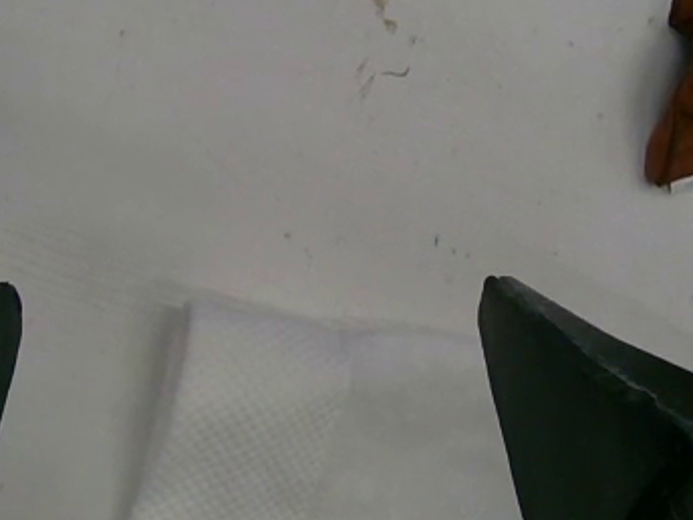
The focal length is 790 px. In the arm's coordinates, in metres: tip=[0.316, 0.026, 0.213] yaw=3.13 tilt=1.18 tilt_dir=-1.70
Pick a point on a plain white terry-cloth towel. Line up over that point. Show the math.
Plain white terry-cloth towel: at (329, 492)
Where the gripper would land: (135, 366)
Error right in the picture ≈ 0.085 m
Error up in the picture ≈ -0.052 m
Picture right, in the arm's axes = (cos(yaw), sin(yaw)) = (cos(3.13), sin(3.13)) = (-1.000, 0.012)
Picture up, in the arm's axes = (-sin(yaw), cos(yaw)) = (-0.012, -1.000)
Move = error right × picture right + error up × picture up = 0.085 × (-1.000, 0.012) + (-0.052) × (-0.012, -1.000) = (-0.084, 0.053) m
New position = tip + move = (0.316, 0.026) + (-0.084, 0.053) = (0.232, 0.079) m
Distance to move = √((-0.084)² + 0.053²) = 0.099 m
Lined up already (within 0.02 m)? 0.099 ≥ 0.02, so no
